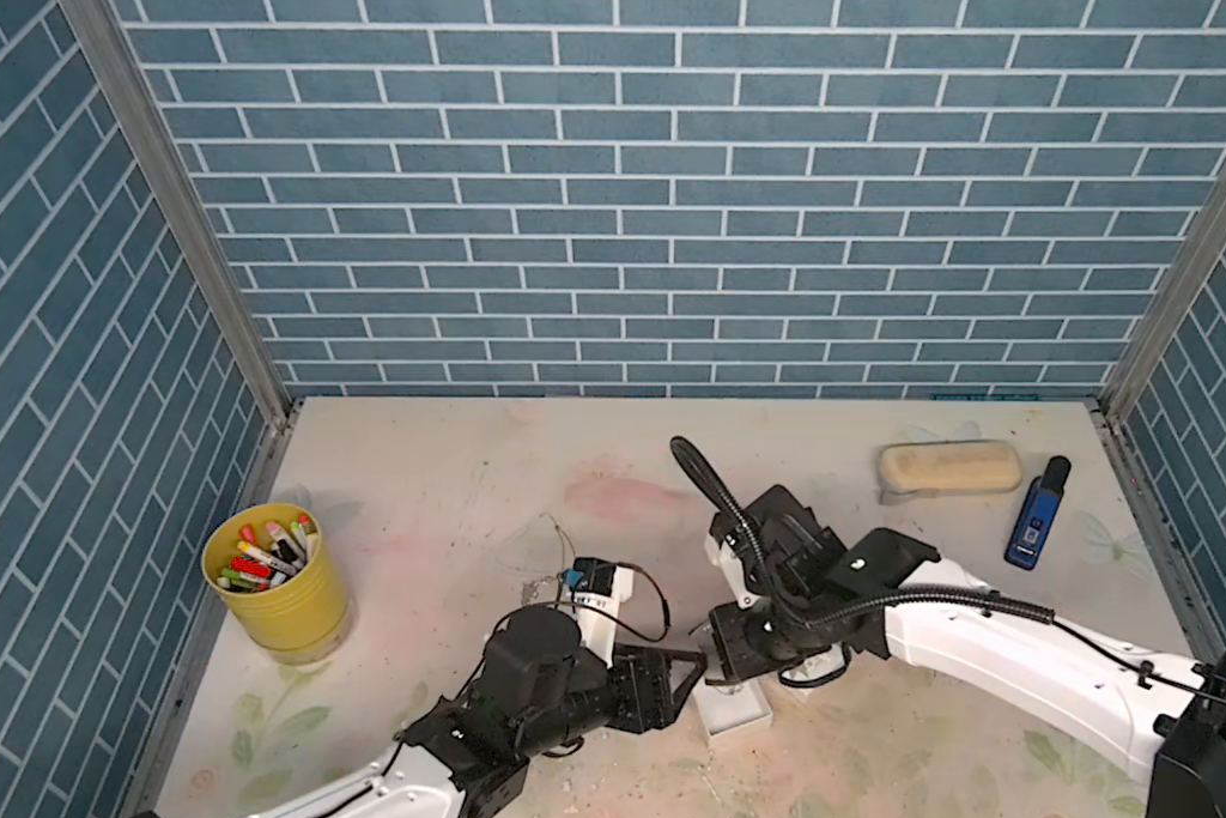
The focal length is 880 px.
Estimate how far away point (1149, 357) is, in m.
1.21
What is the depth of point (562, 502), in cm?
112.8
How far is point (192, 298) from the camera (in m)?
1.07
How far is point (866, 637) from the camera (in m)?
0.60
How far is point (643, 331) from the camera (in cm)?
117.6
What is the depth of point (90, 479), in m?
0.87
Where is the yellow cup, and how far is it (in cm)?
(303, 618), 90.4 cm
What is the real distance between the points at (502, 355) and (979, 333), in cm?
65.3
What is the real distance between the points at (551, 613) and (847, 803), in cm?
40.7
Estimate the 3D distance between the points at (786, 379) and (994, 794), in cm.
61.0
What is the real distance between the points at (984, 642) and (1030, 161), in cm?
68.2
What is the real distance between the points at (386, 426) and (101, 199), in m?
0.43
